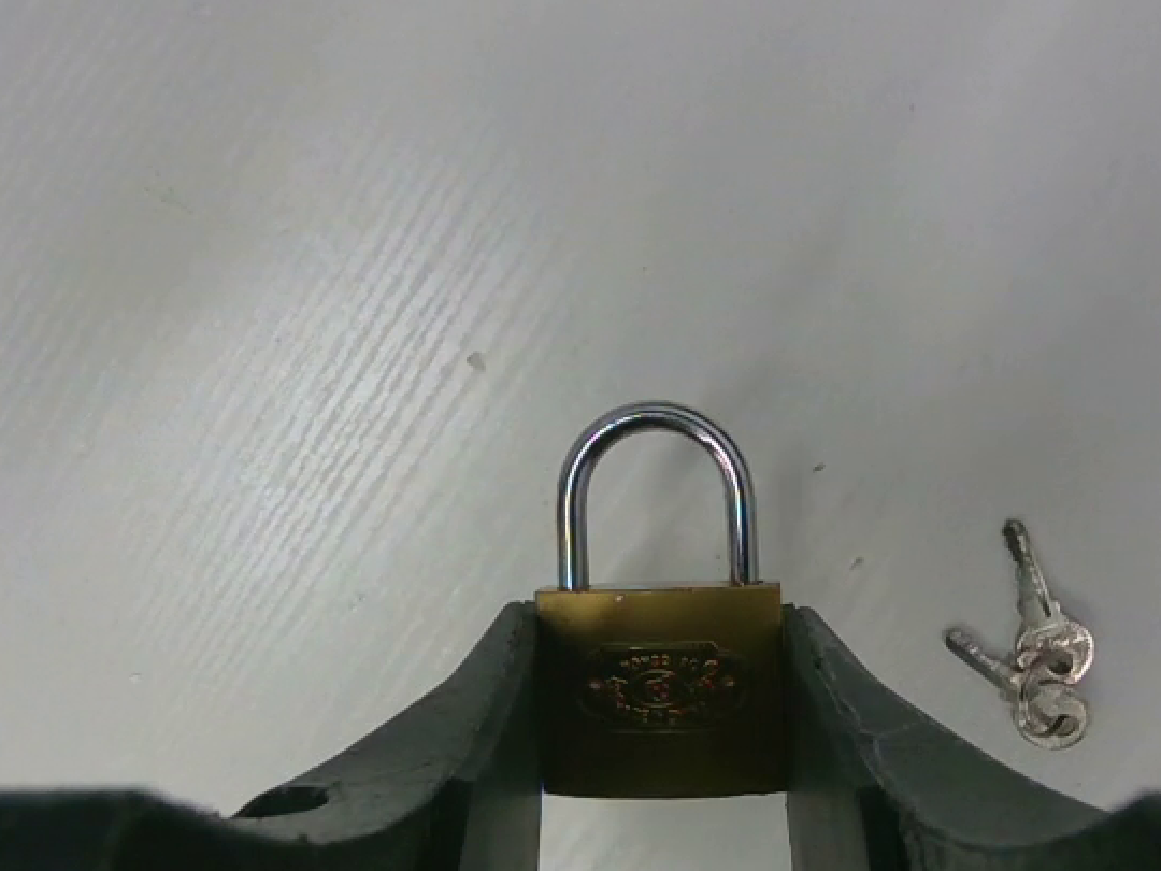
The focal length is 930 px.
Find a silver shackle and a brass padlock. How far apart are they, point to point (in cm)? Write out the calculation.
Silver shackle: at (637, 418), depth ≈ 14.4 cm
Brass padlock: at (656, 697), depth ≈ 13.3 cm
Offset across the image ≈ 4.1 cm
Depth offset = 14.4 - 13.3 = 1.1 cm
Straight-line distance = √(offset across the image² + depth offset²) = √(4.1² + 1.1²) = 4.2 cm
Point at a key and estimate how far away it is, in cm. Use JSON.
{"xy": [1056, 639], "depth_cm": 18.8}
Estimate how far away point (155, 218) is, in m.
0.176
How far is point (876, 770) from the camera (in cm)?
8.2
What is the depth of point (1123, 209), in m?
0.180
